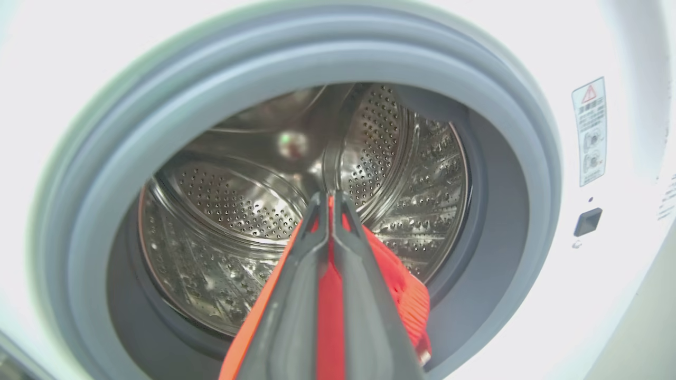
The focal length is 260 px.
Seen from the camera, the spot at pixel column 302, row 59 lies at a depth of 10.8 cm.
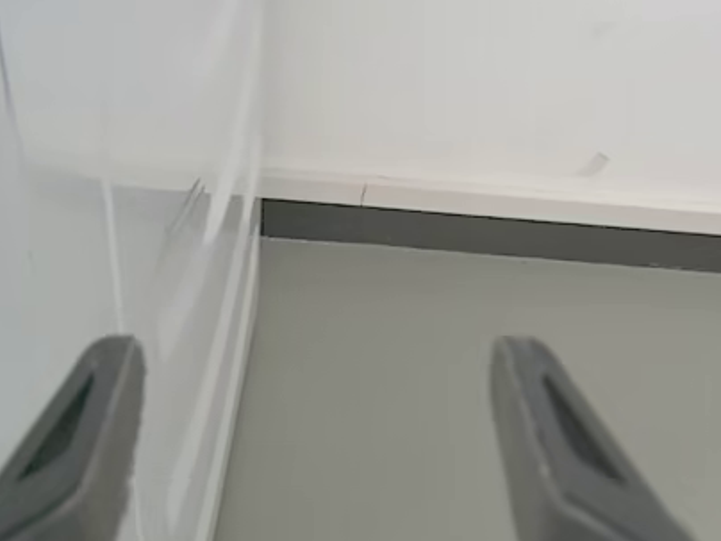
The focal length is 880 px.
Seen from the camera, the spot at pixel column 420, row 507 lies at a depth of 62.9 cm.
